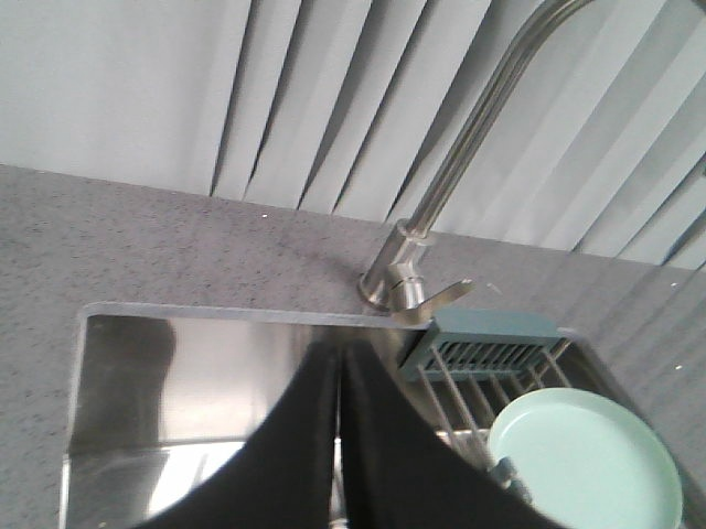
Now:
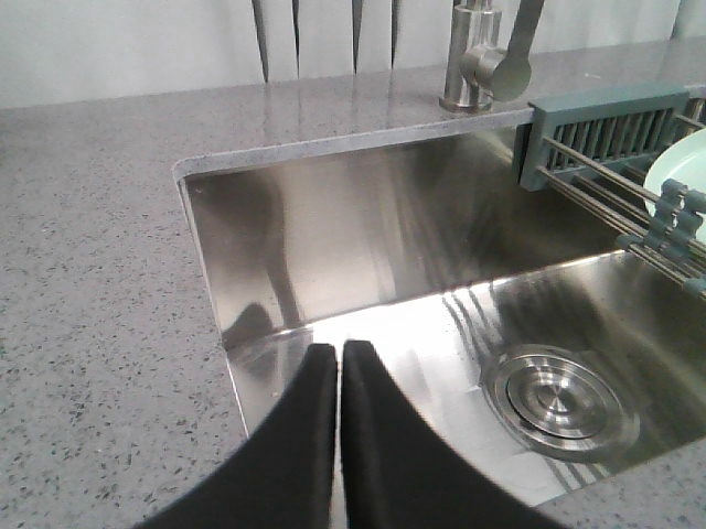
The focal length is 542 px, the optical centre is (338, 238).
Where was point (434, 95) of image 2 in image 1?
[356, 270]
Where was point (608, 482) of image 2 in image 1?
out of view
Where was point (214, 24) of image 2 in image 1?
[177, 138]
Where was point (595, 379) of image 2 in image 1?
out of view
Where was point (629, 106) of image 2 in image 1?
[508, 338]
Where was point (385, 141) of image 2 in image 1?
[295, 321]
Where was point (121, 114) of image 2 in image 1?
[52, 202]
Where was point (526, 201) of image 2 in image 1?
[401, 384]
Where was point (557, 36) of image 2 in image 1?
[482, 225]
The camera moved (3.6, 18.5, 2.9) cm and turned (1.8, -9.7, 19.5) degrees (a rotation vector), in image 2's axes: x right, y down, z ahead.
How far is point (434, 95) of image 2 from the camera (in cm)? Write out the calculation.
Same point in image 1: (356, 270)
Lens distortion: small
Corrected for the turn = (356, 270) rotated by (-1.8, 9.7, -19.5) degrees = (461, 264)
Shift in y = 264 - 95 = 169 px
Pixels from centre = 264 - 238 = 26 px
Depth = (focal length * move down - pixels from centre * move ahead) / shift = (542 * 18.5 - 26 * 2.9) / 169 = (10027 - 75.4) / 169 = 9951.6 / 169 = 58.9 cm
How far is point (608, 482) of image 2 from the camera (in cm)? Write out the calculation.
Same point in image 1: out of view, so can't triangulate
Depth: about 20.6 cm
